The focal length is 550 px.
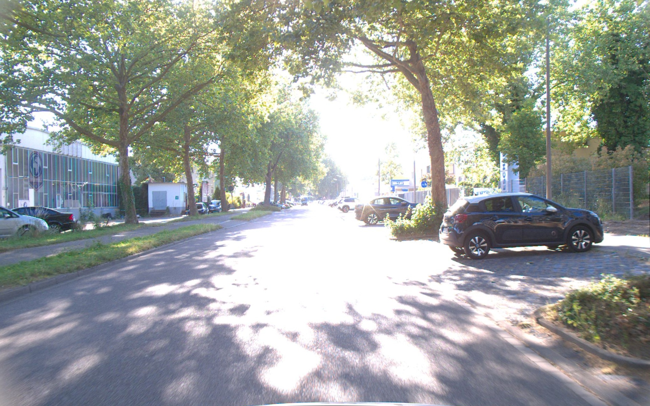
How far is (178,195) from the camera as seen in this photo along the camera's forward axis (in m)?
67.5

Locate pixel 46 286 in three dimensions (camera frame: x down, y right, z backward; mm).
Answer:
(1547, -5318, -10226)

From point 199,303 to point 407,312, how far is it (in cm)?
291

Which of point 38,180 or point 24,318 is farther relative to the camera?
point 38,180

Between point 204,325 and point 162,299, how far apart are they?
2.17 meters

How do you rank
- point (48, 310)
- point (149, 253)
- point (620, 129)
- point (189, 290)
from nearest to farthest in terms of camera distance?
point (48, 310), point (189, 290), point (149, 253), point (620, 129)

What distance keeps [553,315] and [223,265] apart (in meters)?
7.73

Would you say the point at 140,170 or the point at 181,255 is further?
the point at 140,170

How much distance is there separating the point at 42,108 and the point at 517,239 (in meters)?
23.9

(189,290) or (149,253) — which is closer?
(189,290)

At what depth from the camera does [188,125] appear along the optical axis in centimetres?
3979

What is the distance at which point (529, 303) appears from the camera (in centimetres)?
750

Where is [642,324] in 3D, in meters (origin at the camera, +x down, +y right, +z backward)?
(1.14, 2.99, -5.24)

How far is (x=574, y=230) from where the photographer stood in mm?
13276

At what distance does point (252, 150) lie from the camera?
5492 centimetres

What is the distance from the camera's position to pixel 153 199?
67403mm

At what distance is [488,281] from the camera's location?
31.3 feet

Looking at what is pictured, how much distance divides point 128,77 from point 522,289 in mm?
24906

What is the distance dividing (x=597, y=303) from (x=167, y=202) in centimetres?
6577

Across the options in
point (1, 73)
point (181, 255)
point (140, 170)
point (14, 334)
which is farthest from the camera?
point (140, 170)

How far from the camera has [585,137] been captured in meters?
51.4

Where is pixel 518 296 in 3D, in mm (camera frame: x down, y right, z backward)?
(1377, 2800, -8120)

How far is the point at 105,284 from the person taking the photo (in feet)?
33.5
